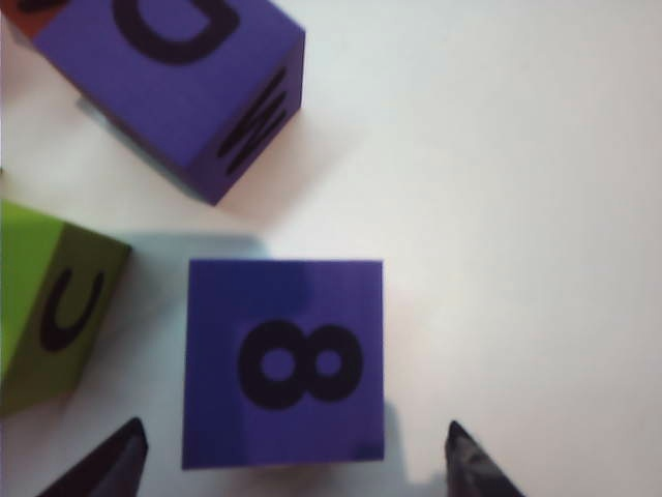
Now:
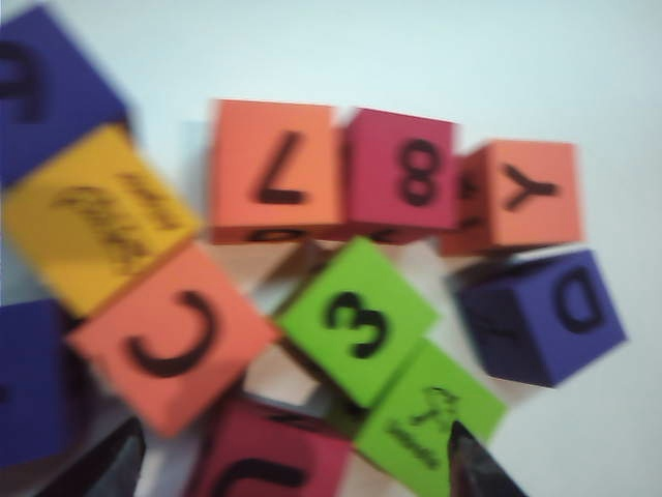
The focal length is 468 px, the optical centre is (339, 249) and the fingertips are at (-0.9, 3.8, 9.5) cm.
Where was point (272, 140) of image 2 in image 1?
out of view
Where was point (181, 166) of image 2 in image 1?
out of view
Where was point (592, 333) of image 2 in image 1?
[218, 51]
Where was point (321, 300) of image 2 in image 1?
out of view
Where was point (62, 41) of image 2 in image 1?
out of view
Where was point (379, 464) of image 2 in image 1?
out of view
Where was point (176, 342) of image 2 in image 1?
out of view
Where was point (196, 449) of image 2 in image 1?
out of view
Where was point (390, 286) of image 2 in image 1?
out of view
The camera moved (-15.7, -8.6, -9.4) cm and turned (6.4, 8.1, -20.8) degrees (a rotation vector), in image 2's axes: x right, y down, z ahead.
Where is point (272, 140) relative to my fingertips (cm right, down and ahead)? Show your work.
Match in image 1: out of view, so can't triangulate
Depth ≈ 18.6 cm
Right of the camera = (x − centre x) × depth / focal length = (272 − 339) × 18.6 / 468 = -2.7 cm
Down from the camera = (y − centre y) × depth / focal length = (140 − 249) × 18.6 / 468 = -4.3 cm
Offset = (right, down, depth) − fingertips = (-2.7, -4.3, 18.6) − (-0.9, 3.8, 9.5) = (-1.8, -8.1, 9.1) cm
Between the fingers? no
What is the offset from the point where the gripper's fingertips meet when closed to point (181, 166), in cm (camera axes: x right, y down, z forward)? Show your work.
Match in image 1: out of view, so can't triangulate
Depth ≈ 22.3 cm
Right of the camera = (x − centre x) × depth / focal length = (181 − 339) × 22.3 / 468 = -7.5 cm
Down from the camera = (y − centre y) × depth / focal length = (166 − 249) × 22.3 / 468 = -4.0 cm
Offset = (right, down, depth) − fingertips = (-7.5, -4.0, 22.3) − (-0.9, 3.8, 9.5) = (-6.6, -7.8, 12.8) cm
Between the fingers? no
